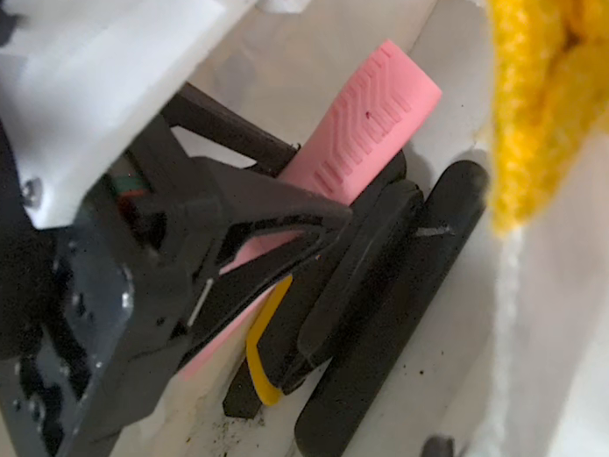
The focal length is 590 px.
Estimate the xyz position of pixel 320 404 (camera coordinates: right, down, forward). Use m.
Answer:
(0.011, 0.072, 0.288)

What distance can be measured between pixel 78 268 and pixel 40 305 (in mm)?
14

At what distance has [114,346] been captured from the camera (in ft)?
0.44

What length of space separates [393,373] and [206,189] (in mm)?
183

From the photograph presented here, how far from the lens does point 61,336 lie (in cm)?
14.5

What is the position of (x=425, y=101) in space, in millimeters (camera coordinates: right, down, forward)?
(42, -41, 198)

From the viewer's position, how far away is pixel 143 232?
0.441ft

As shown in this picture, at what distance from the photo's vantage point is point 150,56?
12.1cm

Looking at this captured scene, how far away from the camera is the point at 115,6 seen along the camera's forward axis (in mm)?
122

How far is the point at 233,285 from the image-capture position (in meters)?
0.18

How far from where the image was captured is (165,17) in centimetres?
12.0

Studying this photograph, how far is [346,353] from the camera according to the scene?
284 millimetres

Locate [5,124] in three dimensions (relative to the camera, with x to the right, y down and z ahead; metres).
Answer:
(-0.056, -0.020, 0.132)

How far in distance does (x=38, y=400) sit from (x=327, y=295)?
14.3cm

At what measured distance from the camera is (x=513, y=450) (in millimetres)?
80

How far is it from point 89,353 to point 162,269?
0.02m
